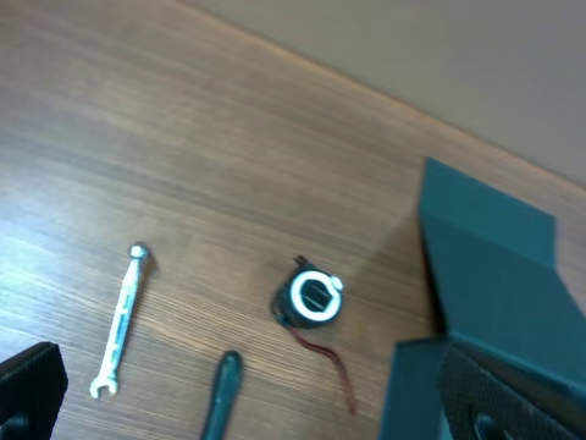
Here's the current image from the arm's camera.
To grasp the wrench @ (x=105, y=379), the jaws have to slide left.
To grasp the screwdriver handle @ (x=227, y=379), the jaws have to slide left.
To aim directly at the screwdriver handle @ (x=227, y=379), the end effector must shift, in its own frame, down.
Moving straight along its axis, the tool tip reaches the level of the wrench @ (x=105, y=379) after 16 cm.
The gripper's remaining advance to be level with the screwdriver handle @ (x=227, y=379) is 17 cm.
